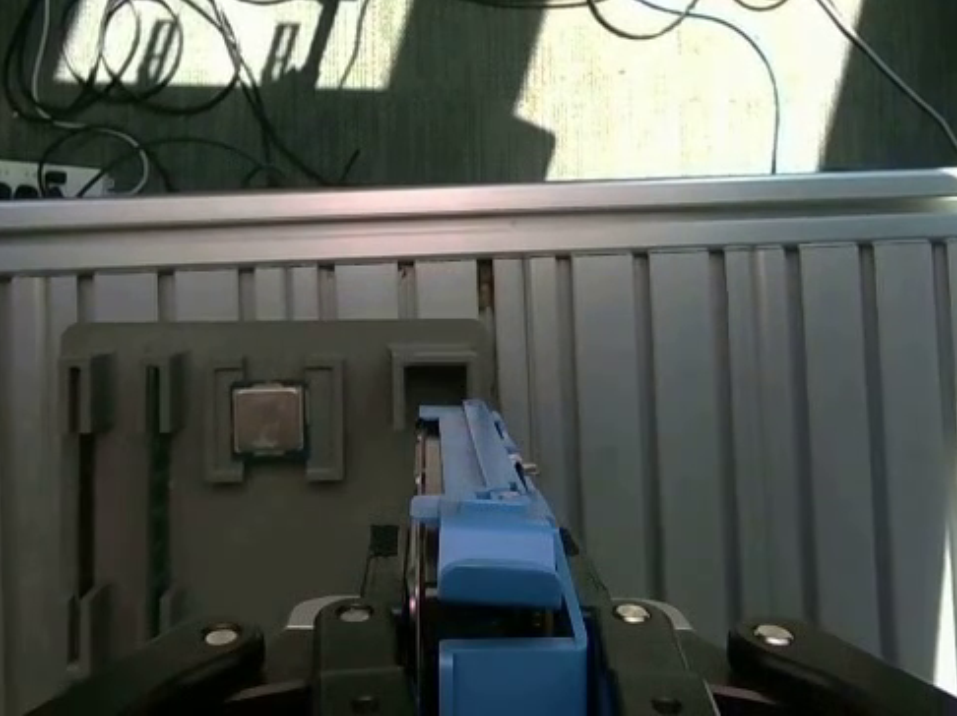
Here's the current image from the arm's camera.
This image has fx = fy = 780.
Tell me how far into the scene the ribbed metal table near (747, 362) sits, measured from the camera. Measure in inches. 15.7 in
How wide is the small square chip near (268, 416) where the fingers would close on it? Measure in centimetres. 3.3 cm
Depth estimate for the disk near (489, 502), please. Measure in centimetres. 13.1 cm
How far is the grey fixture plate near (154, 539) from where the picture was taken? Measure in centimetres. 36.4 cm
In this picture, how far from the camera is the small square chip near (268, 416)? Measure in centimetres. 36.6 cm
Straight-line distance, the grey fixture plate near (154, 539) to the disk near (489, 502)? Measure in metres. 0.286 m
